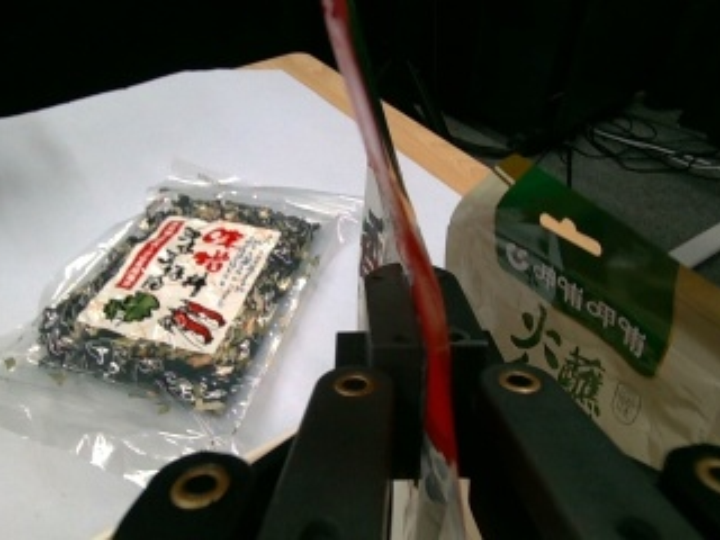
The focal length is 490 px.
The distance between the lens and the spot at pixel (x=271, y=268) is 35.6 centimeters.
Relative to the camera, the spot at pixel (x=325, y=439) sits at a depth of 6.1 centimeters.
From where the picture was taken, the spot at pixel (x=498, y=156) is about 165.0 centimeters away.
